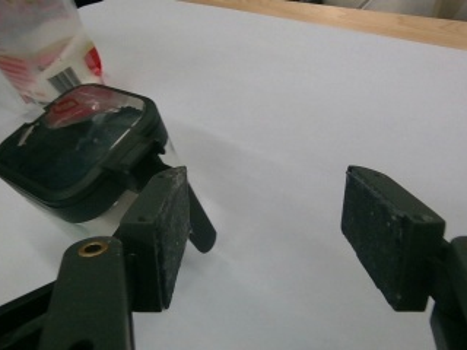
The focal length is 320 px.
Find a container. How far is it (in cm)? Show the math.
Position in the image: (75, 156)
Endpoints: (38, 205), (150, 101)
Size in pixels = √((150 − 38)² + (205 − 101)²) = 153 px
Physical size ≈ 7.4 cm
Distance = focal length × physical size / size in pixels = 320 × 7.4 / 153 = 15.5 cm
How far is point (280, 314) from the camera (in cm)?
17.3
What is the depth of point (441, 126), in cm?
23.7
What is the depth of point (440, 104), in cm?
25.3
